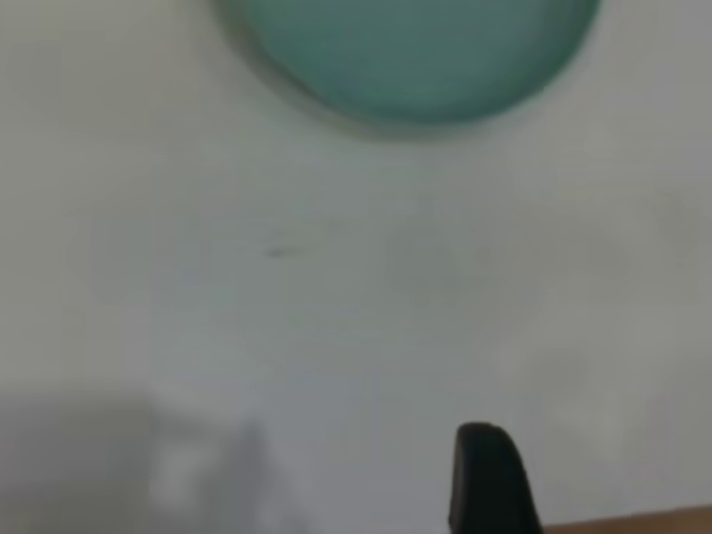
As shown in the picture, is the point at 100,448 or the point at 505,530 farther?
the point at 100,448

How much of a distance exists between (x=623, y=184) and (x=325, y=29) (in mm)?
174

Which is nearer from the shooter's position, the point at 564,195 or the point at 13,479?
the point at 13,479

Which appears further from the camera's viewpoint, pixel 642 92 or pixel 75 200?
pixel 642 92

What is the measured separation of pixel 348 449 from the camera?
0.381 meters

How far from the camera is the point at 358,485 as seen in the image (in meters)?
0.379

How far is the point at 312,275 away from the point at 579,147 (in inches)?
6.28

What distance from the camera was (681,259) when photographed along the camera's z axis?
0.447m

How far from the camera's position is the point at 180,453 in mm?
359

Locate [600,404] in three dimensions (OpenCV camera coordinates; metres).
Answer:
(0.121, 0.069, 0.420)

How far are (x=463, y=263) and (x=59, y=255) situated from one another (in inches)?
7.40

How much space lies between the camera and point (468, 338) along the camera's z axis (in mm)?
407

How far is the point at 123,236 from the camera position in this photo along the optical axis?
14.55 inches

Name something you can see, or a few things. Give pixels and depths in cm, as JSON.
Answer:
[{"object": "green plate", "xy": [407, 25], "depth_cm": 42.3}]

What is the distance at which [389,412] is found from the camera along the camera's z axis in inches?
15.33

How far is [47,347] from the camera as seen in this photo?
0.352m

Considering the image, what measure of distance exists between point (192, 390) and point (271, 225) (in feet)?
0.277

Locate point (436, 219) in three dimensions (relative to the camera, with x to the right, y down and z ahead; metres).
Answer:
(0.039, -0.023, 0.412)
